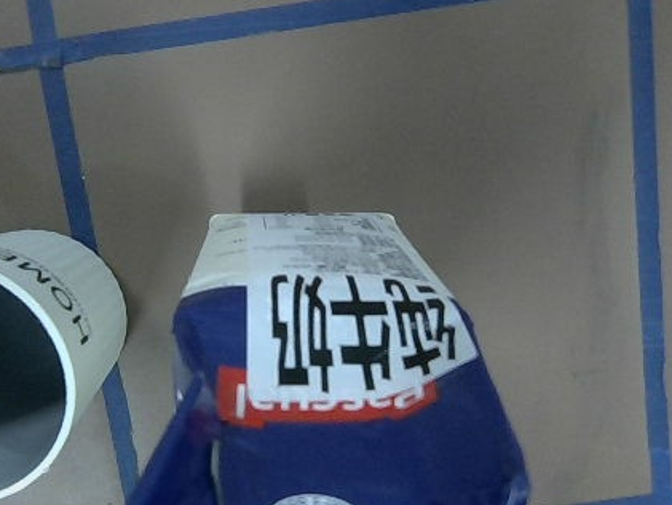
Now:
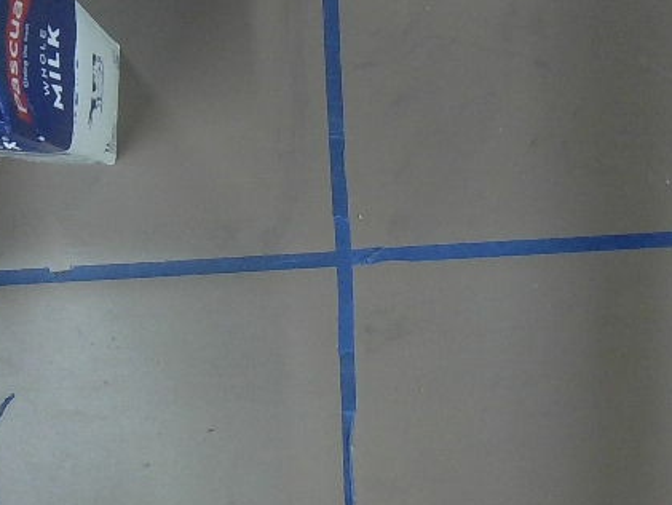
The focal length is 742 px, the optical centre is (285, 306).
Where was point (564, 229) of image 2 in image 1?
out of view
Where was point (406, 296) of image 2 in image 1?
out of view
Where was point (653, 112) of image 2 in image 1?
out of view
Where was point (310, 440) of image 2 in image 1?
out of view
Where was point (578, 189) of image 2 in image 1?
out of view
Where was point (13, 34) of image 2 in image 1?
out of view
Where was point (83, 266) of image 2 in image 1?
out of view
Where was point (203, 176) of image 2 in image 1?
hidden
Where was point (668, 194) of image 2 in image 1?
out of view
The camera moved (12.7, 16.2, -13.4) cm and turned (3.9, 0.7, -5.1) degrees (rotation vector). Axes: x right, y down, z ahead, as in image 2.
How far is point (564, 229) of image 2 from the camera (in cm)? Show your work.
Match in image 1: out of view, so can't triangulate
Depth: about 47.8 cm
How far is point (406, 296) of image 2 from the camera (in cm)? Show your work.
Match in image 1: out of view, so can't triangulate
Depth: about 48.4 cm
